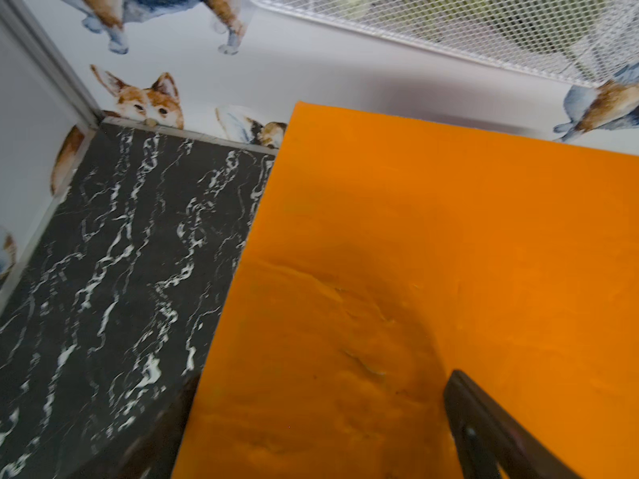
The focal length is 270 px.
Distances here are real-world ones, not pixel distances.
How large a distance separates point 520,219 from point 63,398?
0.575 meters

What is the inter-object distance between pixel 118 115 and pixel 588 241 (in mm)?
762

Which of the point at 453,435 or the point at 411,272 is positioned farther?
the point at 411,272

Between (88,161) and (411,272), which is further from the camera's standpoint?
(88,161)

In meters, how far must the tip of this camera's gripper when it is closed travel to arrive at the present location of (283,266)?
0.045

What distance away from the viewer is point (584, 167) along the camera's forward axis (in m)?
0.134

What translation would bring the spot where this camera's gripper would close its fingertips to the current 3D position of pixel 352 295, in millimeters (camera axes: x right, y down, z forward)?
(11, -27, 13)

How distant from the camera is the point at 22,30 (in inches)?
16.48

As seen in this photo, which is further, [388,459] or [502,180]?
[502,180]

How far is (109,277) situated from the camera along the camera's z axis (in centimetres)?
45.4

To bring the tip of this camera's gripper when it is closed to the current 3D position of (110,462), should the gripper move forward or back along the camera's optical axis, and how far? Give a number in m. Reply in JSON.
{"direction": "back", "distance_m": 0.035}

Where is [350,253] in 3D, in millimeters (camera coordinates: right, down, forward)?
(14, 6, 116)

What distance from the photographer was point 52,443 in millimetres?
376

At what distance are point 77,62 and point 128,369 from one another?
503mm

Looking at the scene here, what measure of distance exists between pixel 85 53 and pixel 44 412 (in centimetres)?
53.2

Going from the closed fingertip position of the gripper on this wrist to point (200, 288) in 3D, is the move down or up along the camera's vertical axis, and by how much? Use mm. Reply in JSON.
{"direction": "down", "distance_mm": 29}

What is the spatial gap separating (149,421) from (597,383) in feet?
0.512

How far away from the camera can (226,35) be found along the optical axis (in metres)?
0.417

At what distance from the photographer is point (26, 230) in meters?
0.489

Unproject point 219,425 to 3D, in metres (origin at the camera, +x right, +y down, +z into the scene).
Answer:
(-0.033, 0.057, 0.090)

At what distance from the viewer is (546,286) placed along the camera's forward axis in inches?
4.48

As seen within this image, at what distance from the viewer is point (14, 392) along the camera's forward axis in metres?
0.390

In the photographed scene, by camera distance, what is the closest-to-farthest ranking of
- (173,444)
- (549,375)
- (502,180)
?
(173,444)
(549,375)
(502,180)

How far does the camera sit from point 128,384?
0.407 m

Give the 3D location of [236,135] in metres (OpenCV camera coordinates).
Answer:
(-0.181, -0.212, 0.585)

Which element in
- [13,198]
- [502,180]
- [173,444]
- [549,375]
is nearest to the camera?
[173,444]
